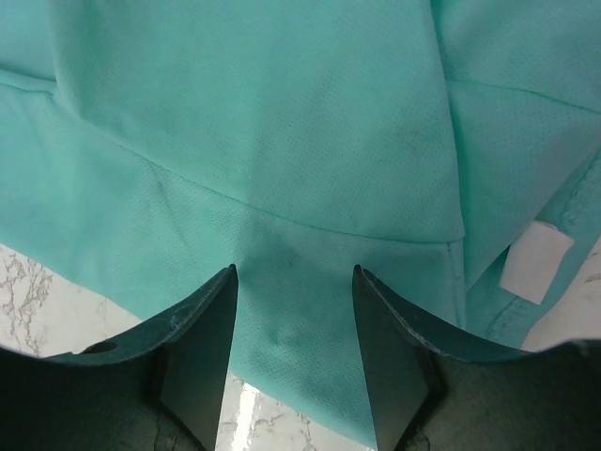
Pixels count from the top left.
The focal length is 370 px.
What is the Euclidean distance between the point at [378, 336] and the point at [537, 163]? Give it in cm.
8
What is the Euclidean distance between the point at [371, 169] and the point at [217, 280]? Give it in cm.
7
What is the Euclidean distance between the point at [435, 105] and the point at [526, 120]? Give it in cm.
3
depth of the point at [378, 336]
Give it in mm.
105
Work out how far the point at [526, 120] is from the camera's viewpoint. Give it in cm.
12
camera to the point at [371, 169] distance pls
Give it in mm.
139
